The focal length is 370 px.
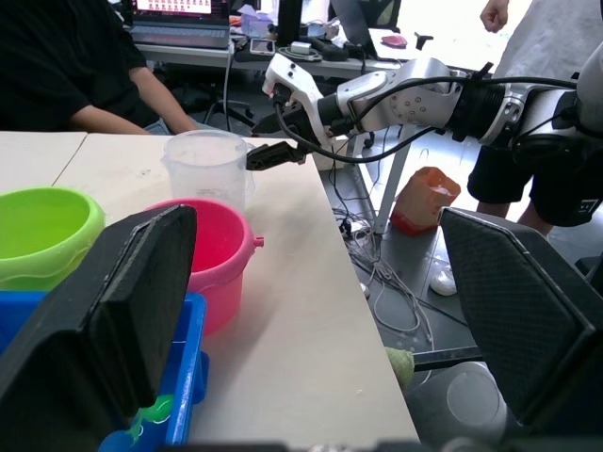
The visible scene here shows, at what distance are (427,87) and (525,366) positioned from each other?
362 mm

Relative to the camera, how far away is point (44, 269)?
0.966 feet

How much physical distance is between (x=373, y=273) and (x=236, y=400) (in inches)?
42.79

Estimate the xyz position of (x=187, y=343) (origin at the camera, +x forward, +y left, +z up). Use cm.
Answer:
(24.8, 7.6, -7.9)

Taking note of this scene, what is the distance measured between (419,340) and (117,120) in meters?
1.041

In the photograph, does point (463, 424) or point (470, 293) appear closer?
point (470, 293)

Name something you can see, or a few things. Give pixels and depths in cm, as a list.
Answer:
- shallow bright blue plastic tub (184, 378): 22.8 cm

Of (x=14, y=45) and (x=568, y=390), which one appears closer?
(x=568, y=390)

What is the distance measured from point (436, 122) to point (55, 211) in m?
0.401

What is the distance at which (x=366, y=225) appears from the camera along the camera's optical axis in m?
1.532

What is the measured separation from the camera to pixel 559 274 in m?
0.064

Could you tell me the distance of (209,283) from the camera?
0.293 metres

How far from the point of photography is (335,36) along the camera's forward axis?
1.005 m

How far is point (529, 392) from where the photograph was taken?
2.63 inches

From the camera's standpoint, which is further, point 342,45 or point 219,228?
point 342,45

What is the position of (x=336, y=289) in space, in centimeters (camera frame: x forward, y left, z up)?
(40.8, -3.9, -7.0)

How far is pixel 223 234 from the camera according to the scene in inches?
14.54

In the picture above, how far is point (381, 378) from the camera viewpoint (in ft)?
1.061
